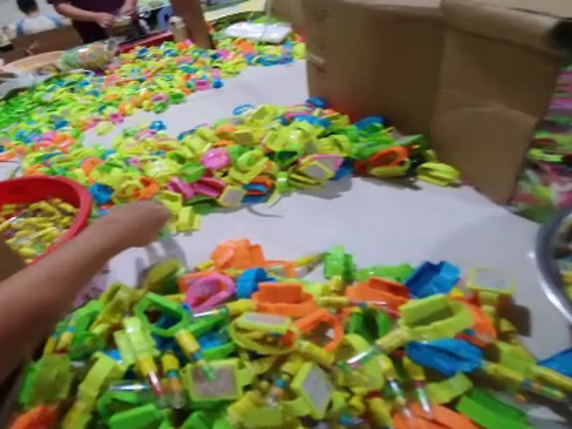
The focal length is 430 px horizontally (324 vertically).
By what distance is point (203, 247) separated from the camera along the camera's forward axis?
66.6cm

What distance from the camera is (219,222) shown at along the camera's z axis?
707 millimetres

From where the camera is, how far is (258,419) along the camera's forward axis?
39.3 cm

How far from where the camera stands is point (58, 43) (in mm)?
3075

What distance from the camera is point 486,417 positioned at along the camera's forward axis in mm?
414

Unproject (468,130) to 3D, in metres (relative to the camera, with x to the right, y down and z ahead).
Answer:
(0.244, -0.159, 0.650)

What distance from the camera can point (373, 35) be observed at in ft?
2.15

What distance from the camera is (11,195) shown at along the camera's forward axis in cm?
69.1

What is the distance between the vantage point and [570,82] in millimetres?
686

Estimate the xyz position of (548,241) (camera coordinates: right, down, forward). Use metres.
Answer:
(0.242, 0.028, 0.497)

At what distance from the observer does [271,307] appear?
0.43 meters
